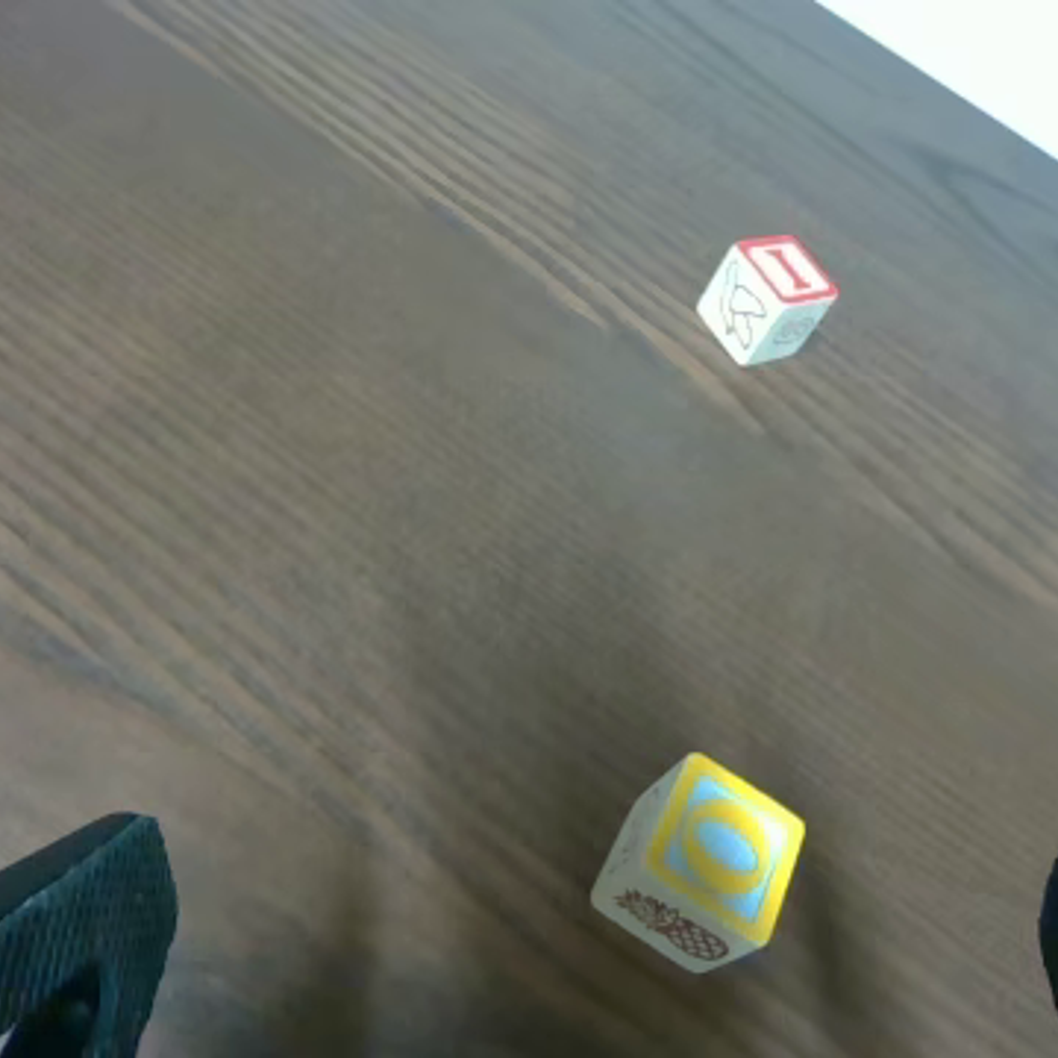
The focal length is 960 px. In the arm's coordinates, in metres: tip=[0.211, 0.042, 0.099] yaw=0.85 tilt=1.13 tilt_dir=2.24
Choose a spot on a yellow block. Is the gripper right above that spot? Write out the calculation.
Yellow block: at (700, 856)
Spot straight below the gripper: (380, 1039)
Error right in the picture ~ 0.054 m
Error up in the picture ~ 0.033 m
Picture right, in the arm's axes = (cos(yaw), sin(yaw)) = (cos(0.85), sin(0.85)) = (0.660, 0.751)
Picture up, in the arm's axes = (-sin(yaw), cos(yaw)) = (-0.751, 0.660)
Move = error right * picture right + error up * picture up = 0.054 * (0.660, 0.751) + 0.033 * (-0.751, 0.660) = (0.011, 0.062) m
New position = tip + move = (0.211, 0.042) + (0.011, 0.062) = (0.222, 0.104) m
Length of the move = sqrt(0.011**2 + 0.062**2) = 0.063 m
Lined up (within 0.02 m)? 0.063 >= 0.02, so no
